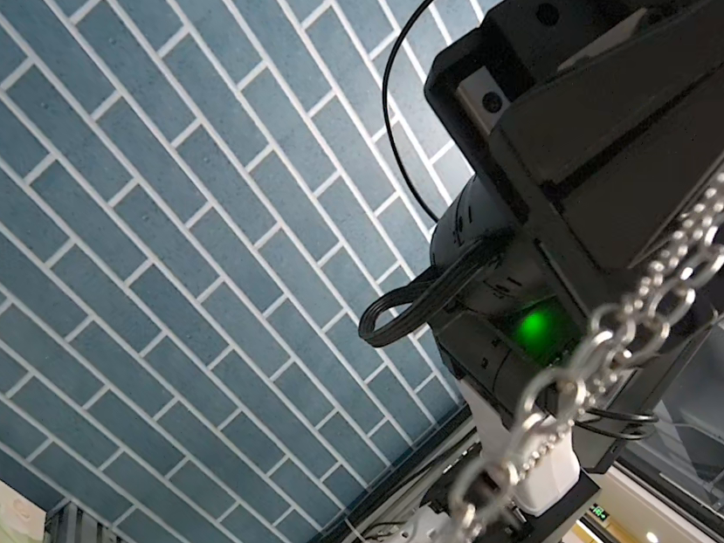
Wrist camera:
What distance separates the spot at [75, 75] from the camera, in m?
0.521 metres
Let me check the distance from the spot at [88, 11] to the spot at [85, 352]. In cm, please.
30.4 centimetres
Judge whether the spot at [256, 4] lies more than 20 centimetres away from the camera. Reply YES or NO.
YES
